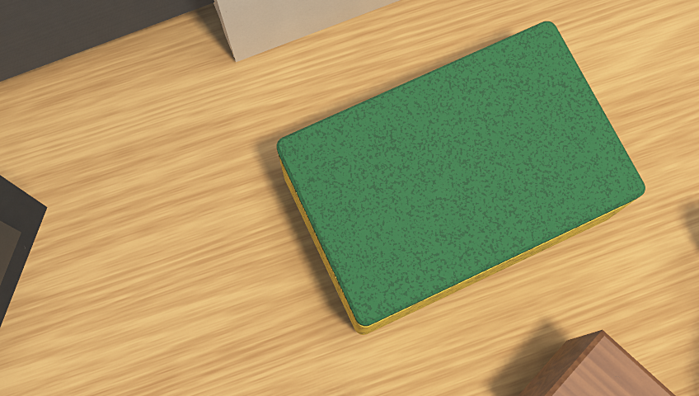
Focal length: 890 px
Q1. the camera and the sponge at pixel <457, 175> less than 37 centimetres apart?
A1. yes

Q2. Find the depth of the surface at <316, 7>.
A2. around 32.1 centimetres

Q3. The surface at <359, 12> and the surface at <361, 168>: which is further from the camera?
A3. the surface at <359, 12>

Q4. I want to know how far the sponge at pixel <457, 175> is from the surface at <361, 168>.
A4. around 3.1 centimetres

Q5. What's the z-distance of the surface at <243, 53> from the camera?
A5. around 33.3 centimetres

